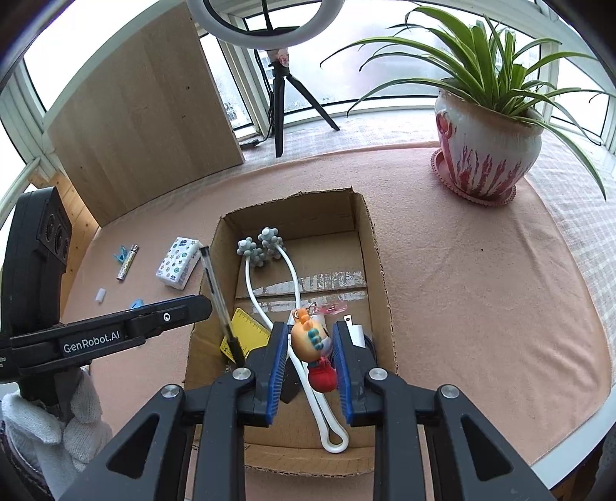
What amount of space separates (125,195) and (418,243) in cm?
66.1

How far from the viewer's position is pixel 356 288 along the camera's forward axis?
24.2 centimetres

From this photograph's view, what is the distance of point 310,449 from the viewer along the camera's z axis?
0.17 meters

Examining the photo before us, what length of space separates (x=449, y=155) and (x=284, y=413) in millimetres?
356

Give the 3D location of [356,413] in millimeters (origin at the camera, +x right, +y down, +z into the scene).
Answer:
(14, 45, 63)

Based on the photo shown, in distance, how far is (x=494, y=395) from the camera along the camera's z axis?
150 millimetres

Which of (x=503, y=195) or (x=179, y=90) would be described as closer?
(x=503, y=195)

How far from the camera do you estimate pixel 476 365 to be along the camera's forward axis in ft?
0.56

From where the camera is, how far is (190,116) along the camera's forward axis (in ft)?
1.17

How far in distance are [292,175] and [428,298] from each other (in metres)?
0.28

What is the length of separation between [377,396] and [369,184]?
311 mm

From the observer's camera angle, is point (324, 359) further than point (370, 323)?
No

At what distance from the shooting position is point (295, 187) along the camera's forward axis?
358 mm

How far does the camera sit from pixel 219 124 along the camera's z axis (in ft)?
1.24

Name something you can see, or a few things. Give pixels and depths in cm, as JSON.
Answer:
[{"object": "orange toy keychain", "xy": [310, 339], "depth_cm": 10.9}, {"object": "yellow ruler", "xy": [246, 327], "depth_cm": 22.3}, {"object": "tripod", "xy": [278, 107], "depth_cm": 36.3}]

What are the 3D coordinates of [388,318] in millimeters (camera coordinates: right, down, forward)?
(57, 37, 162)

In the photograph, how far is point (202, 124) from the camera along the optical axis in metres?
0.37

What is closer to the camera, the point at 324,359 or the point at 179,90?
the point at 324,359
